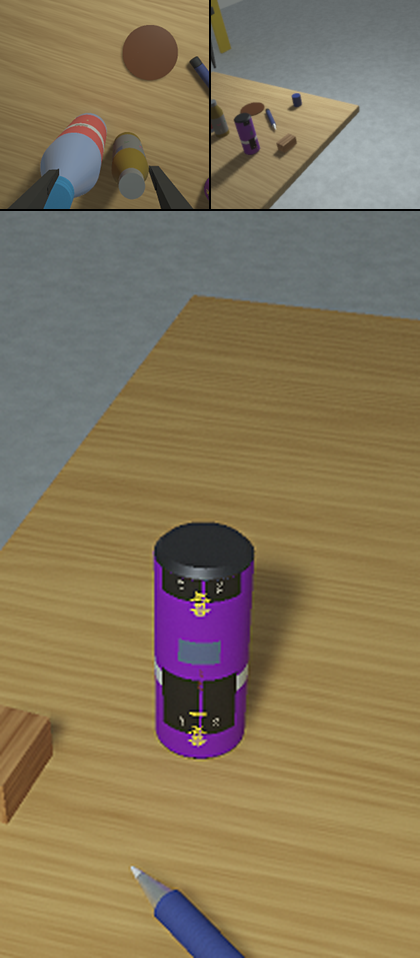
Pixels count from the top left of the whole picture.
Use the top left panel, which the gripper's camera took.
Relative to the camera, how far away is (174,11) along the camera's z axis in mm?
364

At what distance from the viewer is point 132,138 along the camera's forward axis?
0.364 meters

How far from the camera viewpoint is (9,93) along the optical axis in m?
0.404

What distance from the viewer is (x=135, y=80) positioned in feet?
1.268

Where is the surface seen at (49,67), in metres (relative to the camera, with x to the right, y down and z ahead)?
(-0.096, -0.066, 0.393)

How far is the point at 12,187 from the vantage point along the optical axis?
0.429m

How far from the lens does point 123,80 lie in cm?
38.8

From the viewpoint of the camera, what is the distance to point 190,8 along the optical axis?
1.185 ft

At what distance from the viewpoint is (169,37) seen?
367 millimetres
